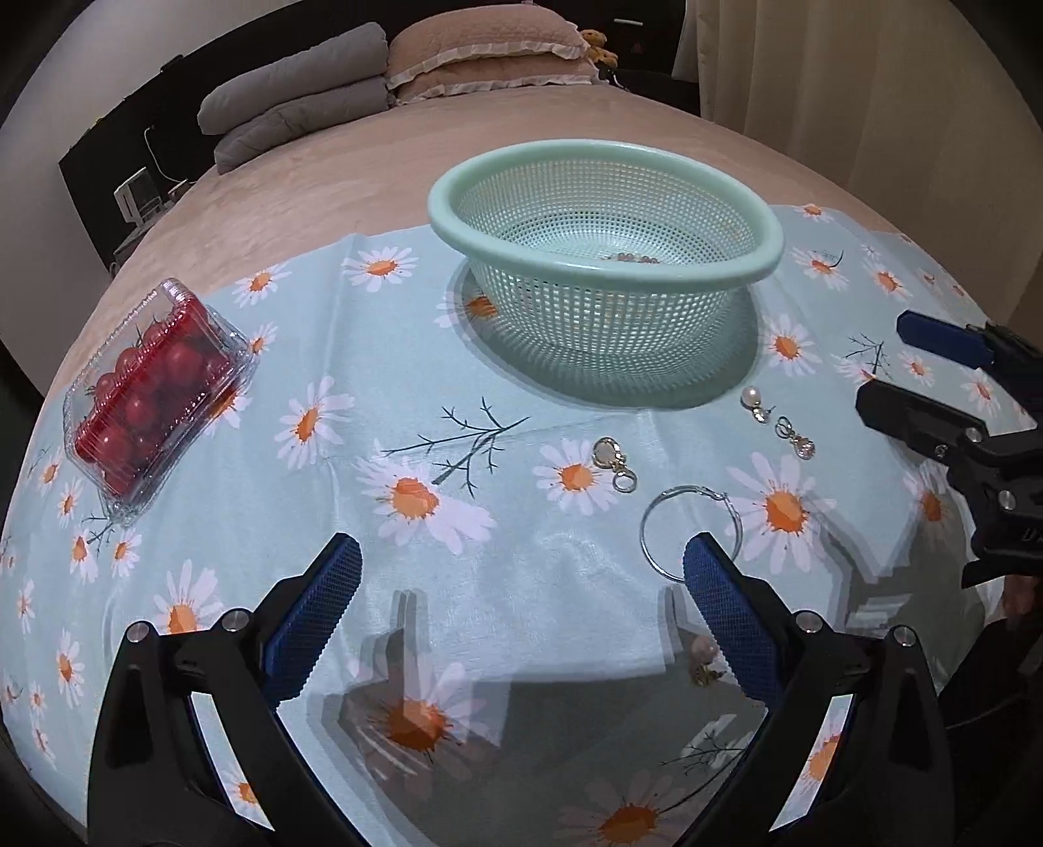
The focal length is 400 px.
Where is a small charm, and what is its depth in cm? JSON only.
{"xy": [610, 457], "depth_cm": 18.6}
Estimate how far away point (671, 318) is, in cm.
17.9
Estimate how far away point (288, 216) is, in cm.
39.2
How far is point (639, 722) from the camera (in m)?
0.118
